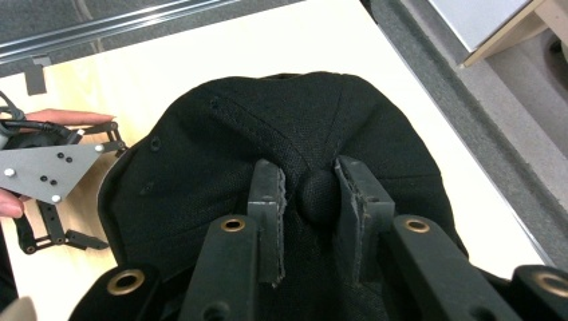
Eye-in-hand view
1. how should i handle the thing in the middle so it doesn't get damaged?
grip the fabric gently and lift it slowly so it doesn't get stretched or crushed.
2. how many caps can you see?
just one
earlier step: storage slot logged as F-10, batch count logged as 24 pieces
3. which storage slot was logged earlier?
the storage slot logged was F-10.
4. Given 700 mm, is pixel (39,257) nearer the camera than that? Return a boolean.
true
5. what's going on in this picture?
a black gripper is pinching the top of a dark cap over a pale wooden surface, while a hand holds another small gripper off to the left.
